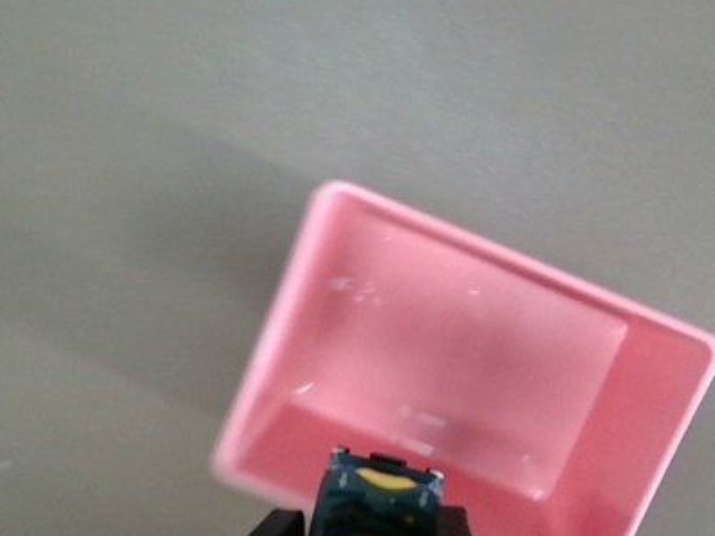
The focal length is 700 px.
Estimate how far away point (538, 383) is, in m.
0.30
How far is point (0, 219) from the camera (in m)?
0.29
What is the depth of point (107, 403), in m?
0.30
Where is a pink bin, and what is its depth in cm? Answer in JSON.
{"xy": [419, 341], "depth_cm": 30.0}
